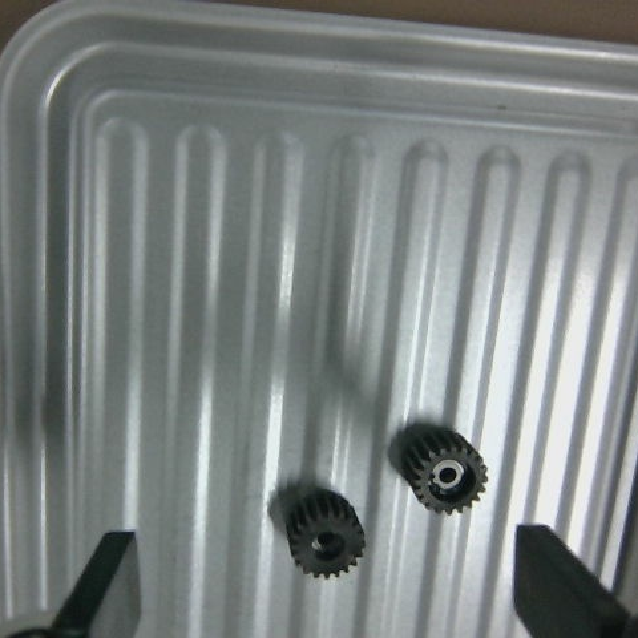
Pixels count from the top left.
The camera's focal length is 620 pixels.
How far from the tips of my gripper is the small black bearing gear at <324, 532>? 1.8 cm
